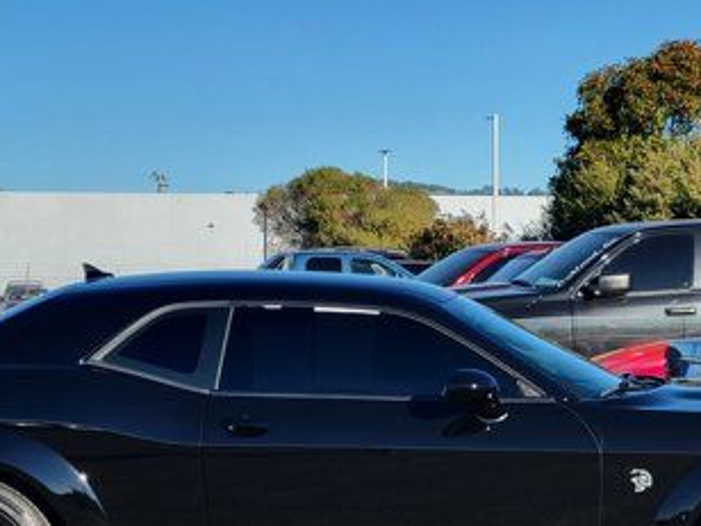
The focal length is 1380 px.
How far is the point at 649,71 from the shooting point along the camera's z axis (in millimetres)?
42262

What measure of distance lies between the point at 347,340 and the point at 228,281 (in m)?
0.54

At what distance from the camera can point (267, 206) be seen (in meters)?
59.4

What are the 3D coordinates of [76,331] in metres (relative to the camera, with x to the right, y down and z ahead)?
(-1.04, 0.26, 5.22)

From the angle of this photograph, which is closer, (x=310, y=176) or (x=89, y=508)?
(x=89, y=508)

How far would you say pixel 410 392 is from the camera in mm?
5058

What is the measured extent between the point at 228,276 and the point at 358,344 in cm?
64

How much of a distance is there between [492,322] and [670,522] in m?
1.06

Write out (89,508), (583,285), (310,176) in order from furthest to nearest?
(310,176) > (583,285) > (89,508)

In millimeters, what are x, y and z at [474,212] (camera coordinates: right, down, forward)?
(5753, -2312, 64350)

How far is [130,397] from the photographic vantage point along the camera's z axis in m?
5.04

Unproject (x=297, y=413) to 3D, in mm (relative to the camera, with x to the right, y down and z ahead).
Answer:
(-193, 543, 4983)

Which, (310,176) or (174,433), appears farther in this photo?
(310,176)

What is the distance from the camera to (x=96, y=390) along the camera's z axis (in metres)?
5.05

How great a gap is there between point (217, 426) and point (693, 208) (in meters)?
21.4

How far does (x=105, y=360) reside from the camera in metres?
5.14

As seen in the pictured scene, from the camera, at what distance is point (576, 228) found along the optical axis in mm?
31801

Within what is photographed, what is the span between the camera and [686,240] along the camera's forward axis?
1199 cm

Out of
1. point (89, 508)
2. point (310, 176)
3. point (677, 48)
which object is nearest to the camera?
point (89, 508)

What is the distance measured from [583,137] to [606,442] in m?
40.3

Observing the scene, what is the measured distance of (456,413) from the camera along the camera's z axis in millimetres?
4967

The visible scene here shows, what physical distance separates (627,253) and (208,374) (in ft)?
24.2

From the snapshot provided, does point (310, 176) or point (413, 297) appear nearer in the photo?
point (413, 297)
